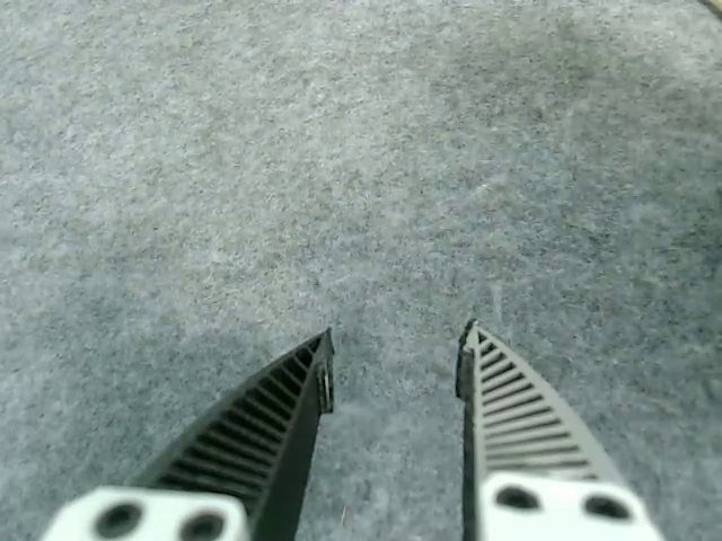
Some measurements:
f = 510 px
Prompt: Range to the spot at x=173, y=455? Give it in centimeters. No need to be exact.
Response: 9 cm

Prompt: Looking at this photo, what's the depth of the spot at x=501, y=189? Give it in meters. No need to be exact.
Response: 0.20 m

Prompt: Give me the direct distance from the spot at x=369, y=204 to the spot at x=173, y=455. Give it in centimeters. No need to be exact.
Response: 14 cm

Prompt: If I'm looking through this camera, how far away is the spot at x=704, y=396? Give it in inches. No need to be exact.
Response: 6 in

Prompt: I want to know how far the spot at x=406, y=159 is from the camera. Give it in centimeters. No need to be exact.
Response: 22 cm

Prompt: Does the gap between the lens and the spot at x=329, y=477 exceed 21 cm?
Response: nope

